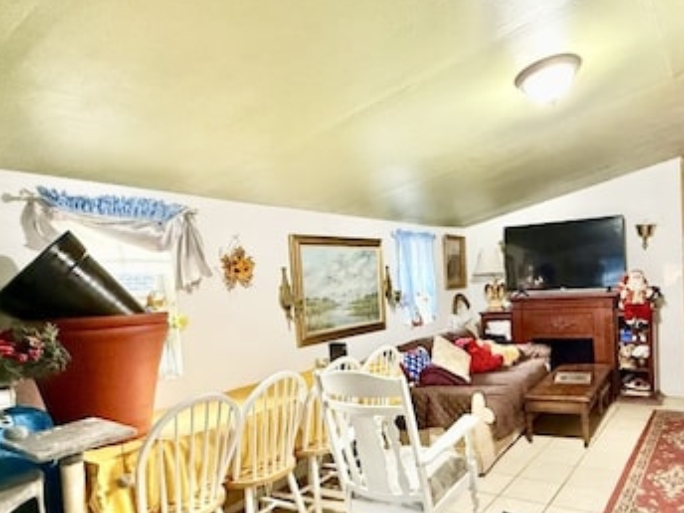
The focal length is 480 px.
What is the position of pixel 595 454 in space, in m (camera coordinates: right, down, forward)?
(1.84, 1.43, 3.03)

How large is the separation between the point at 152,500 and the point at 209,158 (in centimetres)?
162

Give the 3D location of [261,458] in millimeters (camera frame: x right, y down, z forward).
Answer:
(-367, 1006, 2374)

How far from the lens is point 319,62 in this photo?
1989mm

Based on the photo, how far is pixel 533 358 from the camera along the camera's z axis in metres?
4.23

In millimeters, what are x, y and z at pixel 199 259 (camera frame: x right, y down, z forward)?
(-803, 46, 3130)

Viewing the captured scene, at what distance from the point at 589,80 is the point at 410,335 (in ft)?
9.84

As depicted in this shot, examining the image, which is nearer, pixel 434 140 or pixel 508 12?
pixel 508 12

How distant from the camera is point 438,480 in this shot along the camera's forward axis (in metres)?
2.09

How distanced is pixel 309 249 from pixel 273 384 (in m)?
1.61

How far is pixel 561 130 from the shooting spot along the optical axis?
3.18 metres

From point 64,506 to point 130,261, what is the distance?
4.62ft

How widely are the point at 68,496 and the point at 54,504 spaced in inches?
11.5

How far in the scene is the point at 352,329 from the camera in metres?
4.15

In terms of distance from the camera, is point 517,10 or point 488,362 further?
point 488,362

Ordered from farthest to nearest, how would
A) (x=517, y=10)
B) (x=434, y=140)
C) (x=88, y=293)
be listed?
(x=434, y=140)
(x=88, y=293)
(x=517, y=10)

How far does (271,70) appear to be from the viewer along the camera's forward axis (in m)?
2.00

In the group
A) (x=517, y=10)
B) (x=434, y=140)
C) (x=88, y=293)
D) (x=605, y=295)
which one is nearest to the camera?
(x=517, y=10)

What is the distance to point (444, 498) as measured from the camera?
6.65 feet

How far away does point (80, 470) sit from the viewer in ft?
5.45

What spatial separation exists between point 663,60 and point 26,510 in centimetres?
329

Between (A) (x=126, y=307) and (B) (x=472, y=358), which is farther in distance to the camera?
(B) (x=472, y=358)

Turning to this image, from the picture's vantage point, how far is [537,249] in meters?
4.92
